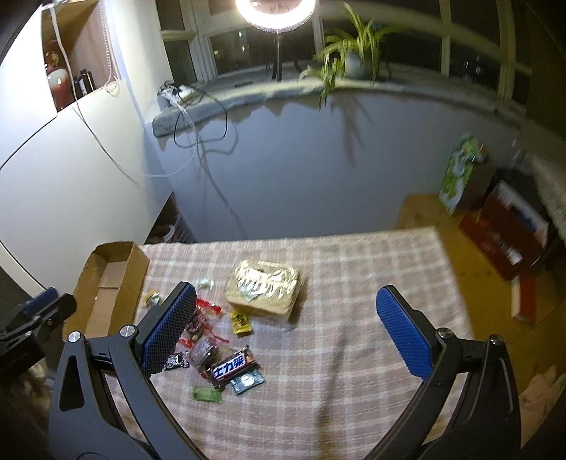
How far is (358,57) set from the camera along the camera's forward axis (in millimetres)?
443

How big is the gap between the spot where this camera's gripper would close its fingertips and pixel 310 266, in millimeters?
233

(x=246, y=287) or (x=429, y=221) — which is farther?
(x=429, y=221)

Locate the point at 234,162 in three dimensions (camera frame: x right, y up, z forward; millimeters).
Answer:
(-172, 213, 712)

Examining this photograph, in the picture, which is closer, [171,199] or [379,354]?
[379,354]

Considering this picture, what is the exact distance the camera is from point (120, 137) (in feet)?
1.622

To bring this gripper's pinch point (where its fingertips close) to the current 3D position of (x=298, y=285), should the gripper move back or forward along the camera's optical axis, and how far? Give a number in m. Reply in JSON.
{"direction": "forward", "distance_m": 0.180}

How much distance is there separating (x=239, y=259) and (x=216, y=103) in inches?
18.71

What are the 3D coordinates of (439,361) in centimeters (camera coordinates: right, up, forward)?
(5.3, -4.7, 4.9)

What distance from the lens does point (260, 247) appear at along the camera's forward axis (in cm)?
39.8

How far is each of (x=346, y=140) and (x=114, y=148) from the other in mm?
724

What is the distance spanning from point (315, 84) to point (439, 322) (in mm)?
633

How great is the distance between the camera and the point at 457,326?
8.85 inches

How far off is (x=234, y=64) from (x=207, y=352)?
1.436 meters

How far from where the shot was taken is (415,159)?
0.646m

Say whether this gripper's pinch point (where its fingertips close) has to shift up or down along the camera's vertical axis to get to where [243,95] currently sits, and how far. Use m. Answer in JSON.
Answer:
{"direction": "up", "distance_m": 0.412}

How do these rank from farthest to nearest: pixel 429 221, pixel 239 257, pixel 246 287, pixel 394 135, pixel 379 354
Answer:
pixel 429 221, pixel 394 135, pixel 239 257, pixel 246 287, pixel 379 354

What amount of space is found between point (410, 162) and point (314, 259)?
568 millimetres

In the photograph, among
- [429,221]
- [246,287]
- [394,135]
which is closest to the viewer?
[246,287]

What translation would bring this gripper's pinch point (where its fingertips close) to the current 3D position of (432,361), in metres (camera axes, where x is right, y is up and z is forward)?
(0.052, -0.012, -0.077)

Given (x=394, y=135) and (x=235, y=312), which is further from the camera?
(x=394, y=135)

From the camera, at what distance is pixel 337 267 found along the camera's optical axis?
13.64 inches

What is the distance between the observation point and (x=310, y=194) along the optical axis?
79.4 centimetres

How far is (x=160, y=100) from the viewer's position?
652 mm

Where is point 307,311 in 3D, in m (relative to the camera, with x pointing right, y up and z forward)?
(0.035, -0.128, 0.304)

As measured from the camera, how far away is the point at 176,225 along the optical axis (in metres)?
0.865

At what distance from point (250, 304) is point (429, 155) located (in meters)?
0.752
